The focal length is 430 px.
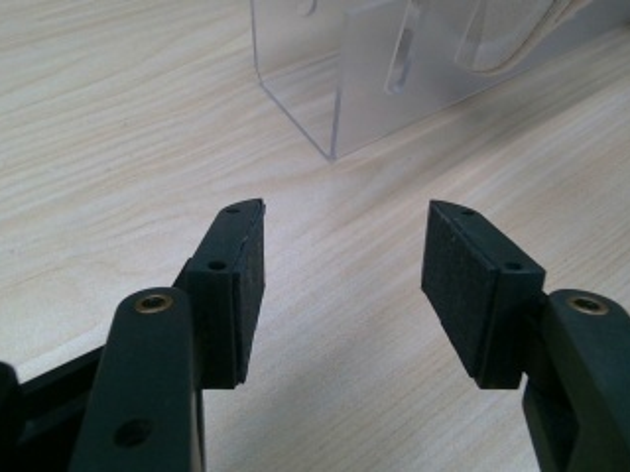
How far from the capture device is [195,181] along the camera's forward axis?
177mm

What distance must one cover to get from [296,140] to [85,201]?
0.091 metres

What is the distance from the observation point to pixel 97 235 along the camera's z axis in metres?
0.160

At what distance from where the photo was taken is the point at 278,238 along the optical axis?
16.4 centimetres

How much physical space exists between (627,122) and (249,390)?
22.0 centimetres

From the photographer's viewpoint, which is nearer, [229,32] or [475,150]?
[475,150]

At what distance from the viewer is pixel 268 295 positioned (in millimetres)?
150

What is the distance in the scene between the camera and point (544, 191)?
0.184m

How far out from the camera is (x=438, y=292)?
10.4 cm

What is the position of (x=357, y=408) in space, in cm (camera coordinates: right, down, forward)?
(1.3, 5.3, 13.1)

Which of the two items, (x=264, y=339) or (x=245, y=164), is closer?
(x=264, y=339)

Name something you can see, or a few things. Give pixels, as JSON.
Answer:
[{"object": "clear stand", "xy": [363, 87]}]

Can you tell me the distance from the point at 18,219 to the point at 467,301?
0.164 m

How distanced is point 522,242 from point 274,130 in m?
0.116

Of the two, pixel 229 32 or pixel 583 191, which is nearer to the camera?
pixel 583 191

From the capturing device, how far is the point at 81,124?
0.192 metres

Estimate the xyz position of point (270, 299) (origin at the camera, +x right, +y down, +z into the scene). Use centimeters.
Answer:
(-1.5, 2.2, 14.9)

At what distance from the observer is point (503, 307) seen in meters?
0.078
